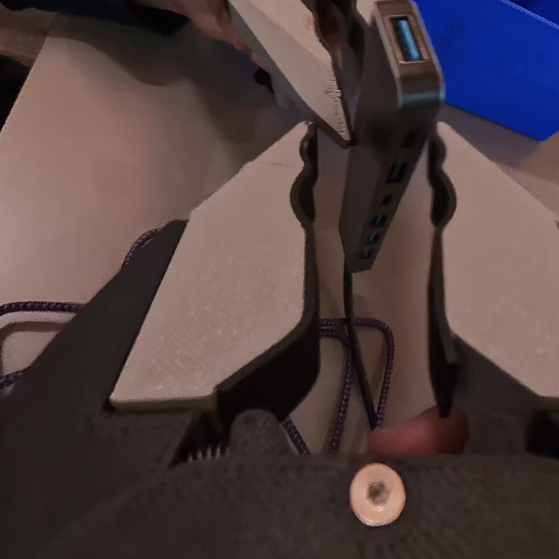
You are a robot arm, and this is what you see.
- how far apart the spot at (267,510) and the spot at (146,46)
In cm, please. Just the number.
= 29.4
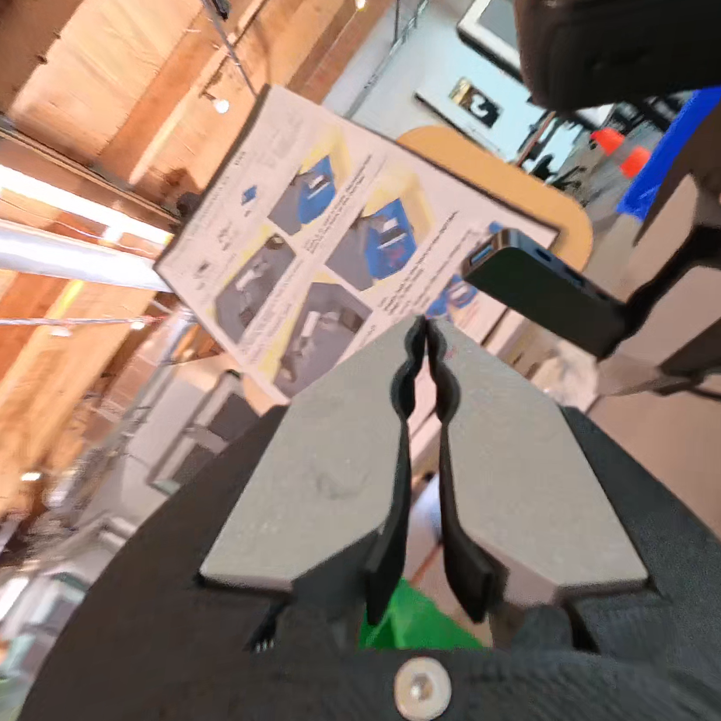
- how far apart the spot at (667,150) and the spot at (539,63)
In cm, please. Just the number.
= 36.2
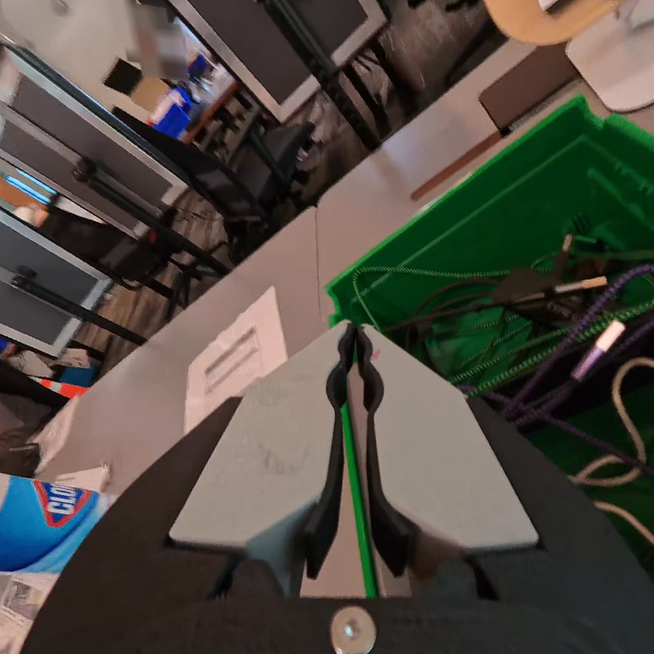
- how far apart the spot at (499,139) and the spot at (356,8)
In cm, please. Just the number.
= 37.7
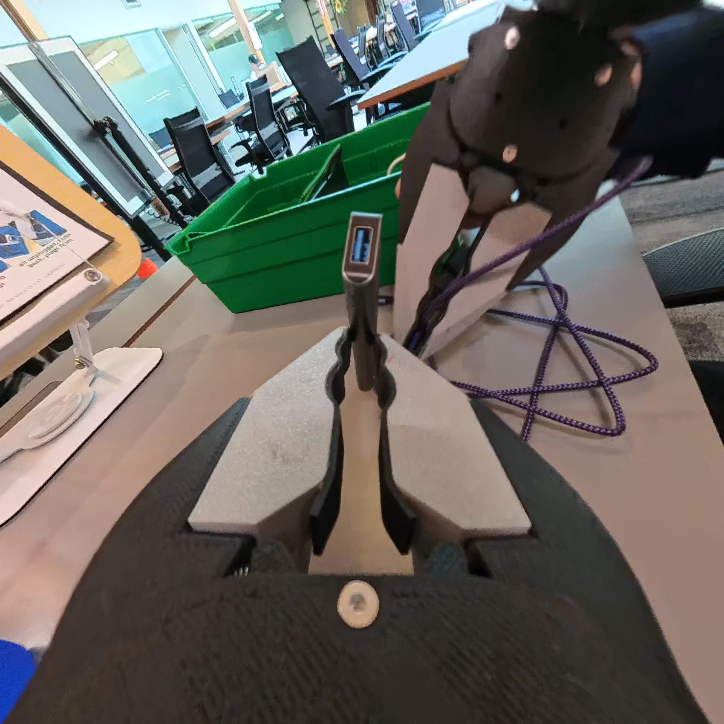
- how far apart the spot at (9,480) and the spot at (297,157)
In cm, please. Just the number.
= 49.1
